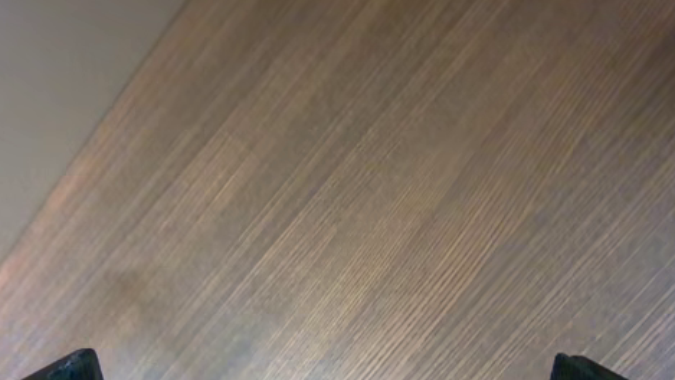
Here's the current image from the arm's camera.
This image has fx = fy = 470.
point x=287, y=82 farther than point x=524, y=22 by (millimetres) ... 63
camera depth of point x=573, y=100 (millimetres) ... 314
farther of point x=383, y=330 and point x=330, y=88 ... point x=330, y=88
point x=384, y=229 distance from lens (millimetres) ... 338
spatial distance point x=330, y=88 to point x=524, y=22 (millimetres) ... 154
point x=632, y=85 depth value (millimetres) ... 303
